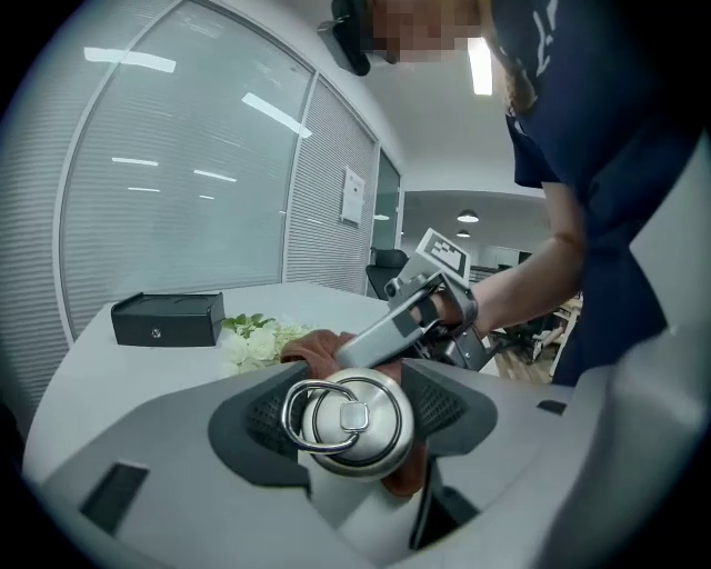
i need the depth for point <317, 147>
100.4 centimeters.
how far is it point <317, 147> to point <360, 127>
80.0 centimeters.
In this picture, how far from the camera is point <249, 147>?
64.0 centimeters.
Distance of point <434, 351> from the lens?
16.0 centimeters.
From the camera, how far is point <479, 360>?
14.0 centimeters.
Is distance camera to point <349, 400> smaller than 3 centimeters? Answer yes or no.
No.
